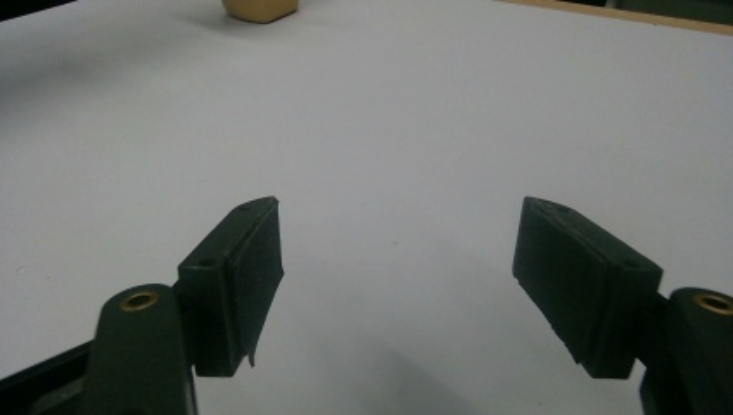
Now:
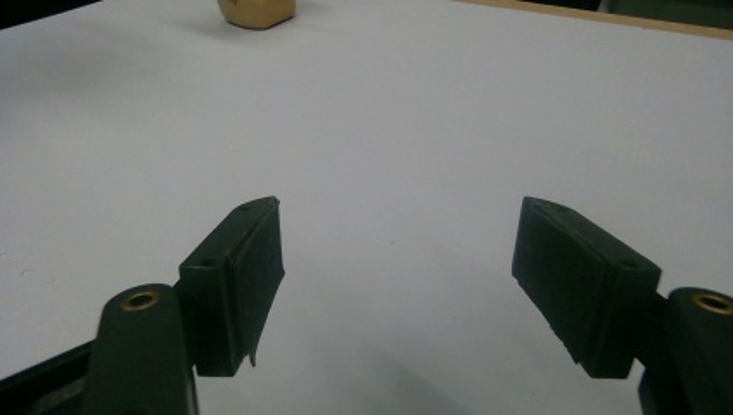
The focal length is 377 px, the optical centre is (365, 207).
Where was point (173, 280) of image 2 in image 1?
[172, 281]
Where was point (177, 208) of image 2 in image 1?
[176, 205]
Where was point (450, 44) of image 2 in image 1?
[455, 39]
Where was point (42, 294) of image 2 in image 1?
[39, 292]
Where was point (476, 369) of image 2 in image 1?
[478, 375]
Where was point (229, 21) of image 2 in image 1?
[231, 14]
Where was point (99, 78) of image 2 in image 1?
[100, 72]
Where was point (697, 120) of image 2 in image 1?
[708, 120]
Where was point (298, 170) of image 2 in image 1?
[299, 167]
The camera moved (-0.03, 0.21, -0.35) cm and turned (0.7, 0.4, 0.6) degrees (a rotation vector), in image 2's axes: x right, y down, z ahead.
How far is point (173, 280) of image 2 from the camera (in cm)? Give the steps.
In image 1: (172, 281)
Lens distortion: small
With the camera's turn undone = (172, 281) rotated by (-0.7, -0.4, -0.6) degrees = (169, 288)
Parallax in y = 288 - 280 = 8 px, too small to triangulate
Depth by eye: about 16.8 cm
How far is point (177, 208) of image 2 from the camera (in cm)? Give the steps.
In image 1: (176, 205)
Lens distortion: small
With the camera's turn undone = (176, 205) rotated by (-0.7, -0.4, -0.6) degrees = (173, 212)
Parallax in x = 173 - 177 = -4 px, too small to triangulate
Depth by eye: about 20.3 cm
